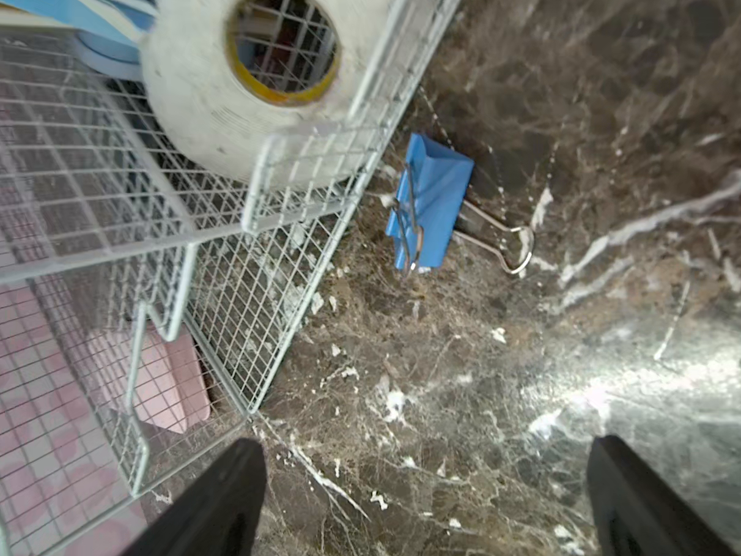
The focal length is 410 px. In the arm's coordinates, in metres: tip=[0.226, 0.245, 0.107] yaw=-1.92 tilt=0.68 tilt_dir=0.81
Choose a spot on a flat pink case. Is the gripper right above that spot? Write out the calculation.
Flat pink case: pixel (168, 375)
Going straight down, the gripper lands at: (563, 317)
Offset right in the picture ≈ -0.318 m
Offset up in the picture ≈ -0.119 m
Picture right, in the arm's axes = (cos(yaw), sin(yaw)) = (cos(-1.92), sin(-1.92)) = (-0.342, -0.940)
Picture up, in the arm's axes = (-sin(yaw), cos(yaw)) = (0.940, -0.342)
Move = offset right × picture right + offset up × picture up = -0.318 × (-0.342, -0.940) + (-0.119) × (0.940, -0.342) = (-0.003, 0.340) m
Target = tip + move = (0.226, 0.245) + (-0.003, 0.340) = (0.223, 0.585) m
Distance to move = √((-0.003)² + 0.340²) = 0.340 m
Lined up (within 0.02 m)? 0.340 ≥ 0.02, so no
